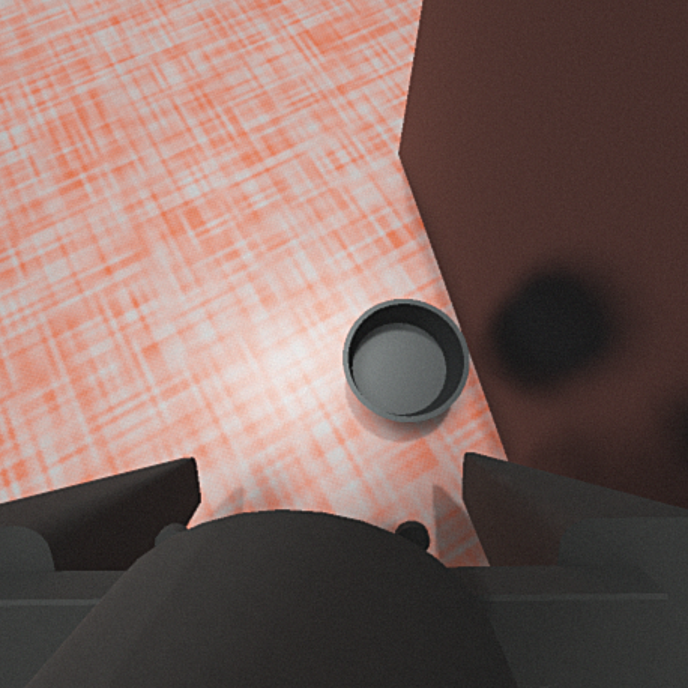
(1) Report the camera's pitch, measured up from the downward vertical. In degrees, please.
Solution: 17
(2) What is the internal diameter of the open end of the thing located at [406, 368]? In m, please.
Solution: 0.049
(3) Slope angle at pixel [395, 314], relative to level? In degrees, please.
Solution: 84
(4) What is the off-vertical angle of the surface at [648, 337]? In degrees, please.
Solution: 0
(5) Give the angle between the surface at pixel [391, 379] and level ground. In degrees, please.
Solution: 0
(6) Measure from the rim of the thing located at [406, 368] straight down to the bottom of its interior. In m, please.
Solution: 0.019
